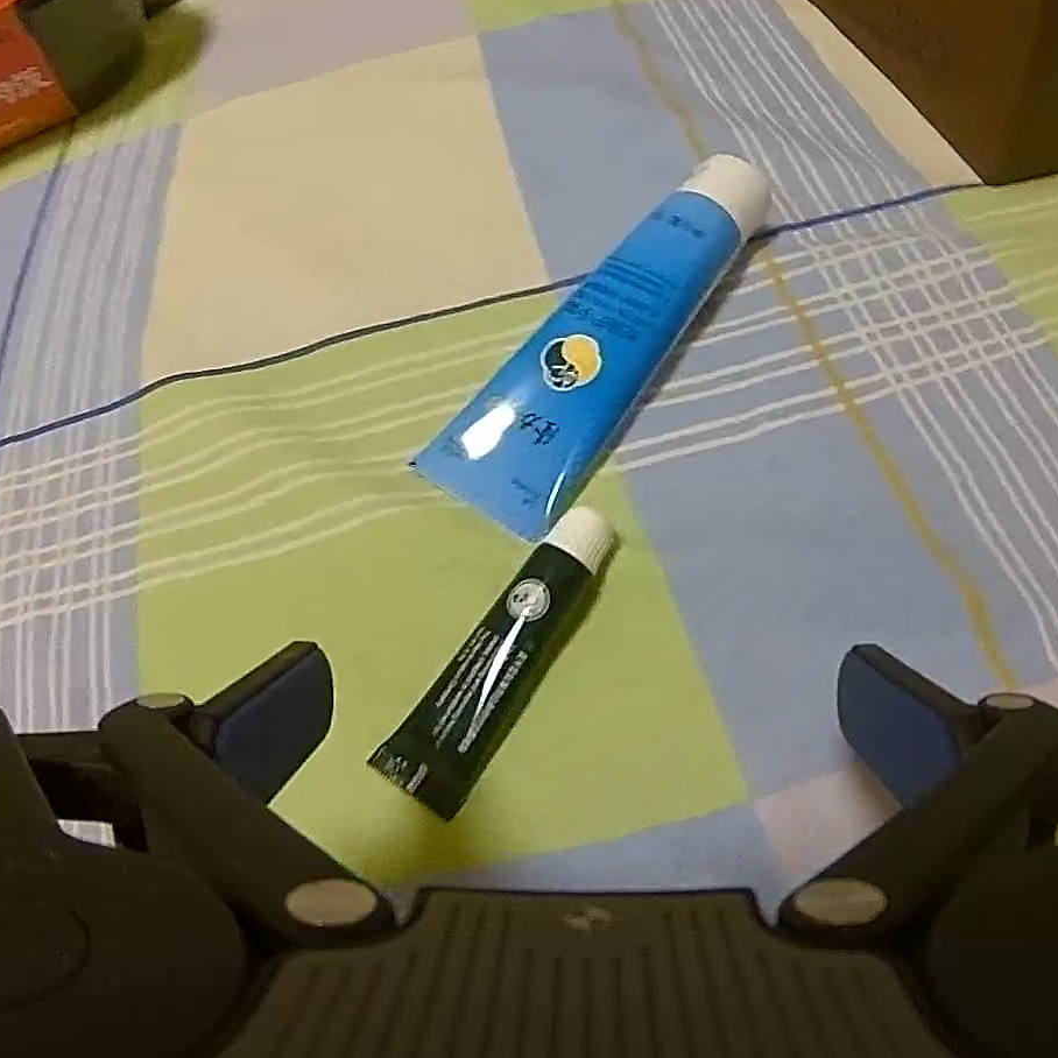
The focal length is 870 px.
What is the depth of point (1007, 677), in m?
0.193
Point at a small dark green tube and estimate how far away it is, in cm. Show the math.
Pixel: (495, 679)
Edge pixels: (408, 793), (615, 529)
Span in pixels = sqrt((615 - 408)^2 + (793 - 529)^2) = 335 px
Real span: about 8.2 cm
Depth = focal length * real span / span in pixels = 870 * 8.2 / 335 = 21.3 cm
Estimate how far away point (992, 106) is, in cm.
27.4
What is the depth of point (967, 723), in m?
0.100
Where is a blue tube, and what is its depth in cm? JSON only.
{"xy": [606, 347], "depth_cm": 24.5}
